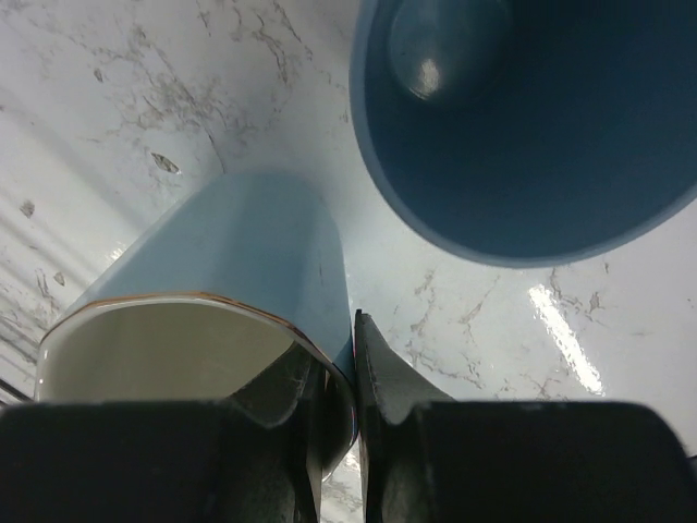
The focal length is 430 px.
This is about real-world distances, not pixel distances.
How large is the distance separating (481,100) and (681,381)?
8.76 inches

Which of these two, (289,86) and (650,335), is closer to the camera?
(289,86)

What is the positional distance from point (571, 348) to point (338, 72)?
19.8cm

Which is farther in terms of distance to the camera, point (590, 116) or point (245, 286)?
point (590, 116)

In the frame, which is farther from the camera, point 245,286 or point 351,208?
point 351,208

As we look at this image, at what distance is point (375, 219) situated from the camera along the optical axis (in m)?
0.20

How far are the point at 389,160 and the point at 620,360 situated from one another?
0.767 ft

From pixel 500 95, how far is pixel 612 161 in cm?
7.2

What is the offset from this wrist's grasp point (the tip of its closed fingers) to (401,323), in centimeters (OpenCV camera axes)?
(3.2, 1.3, 8.6)

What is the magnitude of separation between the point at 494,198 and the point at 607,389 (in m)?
0.21

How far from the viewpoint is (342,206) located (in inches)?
7.88

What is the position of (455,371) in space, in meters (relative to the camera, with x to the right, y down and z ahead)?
(0.065, 0.065, 0.254)

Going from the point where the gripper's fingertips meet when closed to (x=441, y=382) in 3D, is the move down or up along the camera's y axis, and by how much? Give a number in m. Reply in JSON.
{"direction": "down", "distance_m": 0.053}

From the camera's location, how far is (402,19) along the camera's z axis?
16.0cm

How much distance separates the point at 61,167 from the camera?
0.626 feet

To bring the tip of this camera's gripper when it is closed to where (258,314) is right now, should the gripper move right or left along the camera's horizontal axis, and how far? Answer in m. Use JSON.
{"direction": "left", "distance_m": 0.017}

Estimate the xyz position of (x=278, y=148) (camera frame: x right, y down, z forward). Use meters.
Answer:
(-0.030, -0.050, 0.187)

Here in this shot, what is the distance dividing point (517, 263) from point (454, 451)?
7.0 cm

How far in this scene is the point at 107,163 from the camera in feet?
0.62

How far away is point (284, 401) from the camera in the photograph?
0.246 ft

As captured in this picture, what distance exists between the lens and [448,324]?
23.6 cm

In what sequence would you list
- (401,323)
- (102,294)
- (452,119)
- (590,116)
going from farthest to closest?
(401,323) → (452,119) → (590,116) → (102,294)

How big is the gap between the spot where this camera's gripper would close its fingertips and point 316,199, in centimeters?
6.7

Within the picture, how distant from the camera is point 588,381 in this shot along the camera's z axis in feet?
0.85

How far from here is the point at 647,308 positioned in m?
0.23

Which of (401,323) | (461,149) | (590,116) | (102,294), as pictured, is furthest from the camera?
(401,323)

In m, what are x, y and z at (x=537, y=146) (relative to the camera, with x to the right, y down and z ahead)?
(0.059, -0.036, 0.130)
